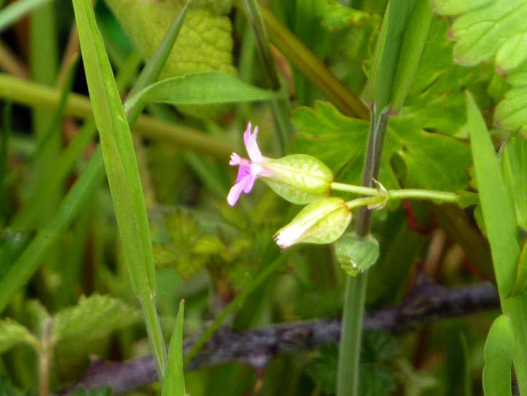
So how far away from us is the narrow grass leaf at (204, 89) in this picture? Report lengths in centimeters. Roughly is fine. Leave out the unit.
13
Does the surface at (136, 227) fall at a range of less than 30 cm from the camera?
Yes.
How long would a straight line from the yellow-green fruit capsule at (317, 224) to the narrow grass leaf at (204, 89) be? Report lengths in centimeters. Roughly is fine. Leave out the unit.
3
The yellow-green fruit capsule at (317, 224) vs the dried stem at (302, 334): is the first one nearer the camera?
Yes.
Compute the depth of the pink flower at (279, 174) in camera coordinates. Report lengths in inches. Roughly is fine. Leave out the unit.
4
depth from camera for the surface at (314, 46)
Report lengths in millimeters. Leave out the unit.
146
